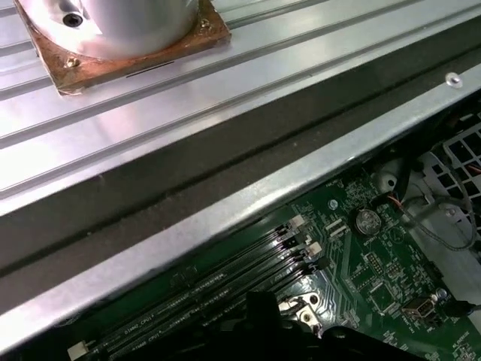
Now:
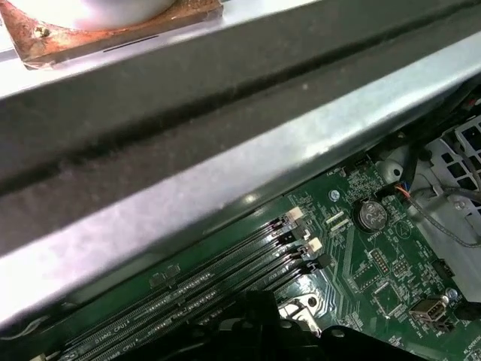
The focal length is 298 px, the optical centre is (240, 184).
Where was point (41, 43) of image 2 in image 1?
[73, 72]
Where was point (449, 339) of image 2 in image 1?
[439, 334]
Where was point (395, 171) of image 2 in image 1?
[389, 181]
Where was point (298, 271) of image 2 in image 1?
[301, 272]
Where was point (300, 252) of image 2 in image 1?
[302, 255]
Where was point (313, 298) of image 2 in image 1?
[315, 297]
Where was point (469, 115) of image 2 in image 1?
[456, 130]
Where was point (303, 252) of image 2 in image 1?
[305, 255]
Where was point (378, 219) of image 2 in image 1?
[373, 226]
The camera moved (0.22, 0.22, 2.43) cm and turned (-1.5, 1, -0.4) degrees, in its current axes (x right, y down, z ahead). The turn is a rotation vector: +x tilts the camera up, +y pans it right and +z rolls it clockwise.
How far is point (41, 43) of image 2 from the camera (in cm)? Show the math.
Same point in image 1: (73, 72)
Lens distortion: small
Corrected for the turn = (73, 72) rotated by (1.5, -1, 0.4) degrees = (65, 61)
Disparity in x = 65 - 41 = 24 px
Pixels from centre = 65 - 240 = -175 px
Depth = (focal length * move right - pixels from centre * move ahead) / disparity = (298 * 0.22 - (-175) * 2.43) / 24 = (65.56 - (-425.25)) / 24 = 490.81 / 24 = 20.5 cm
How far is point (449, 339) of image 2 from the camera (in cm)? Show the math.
Same point in image 1: (439, 334)
Lens distortion: small
Corrected for the turn = (439, 334) rotated by (1.5, -1, 0.4) degrees = (428, 324)
Disparity in x = 428 - 449 = -21 px
Pixels from centre = 428 - 240 = 188 px
Depth = (focal length * move right - pixels from centre * move ahead) / disparity = (298 * 0.22 - 188 * 2.43) / (-21) = (65.56 - 456.84) / (-21) = -391.28 / (-21) = 18.6 cm
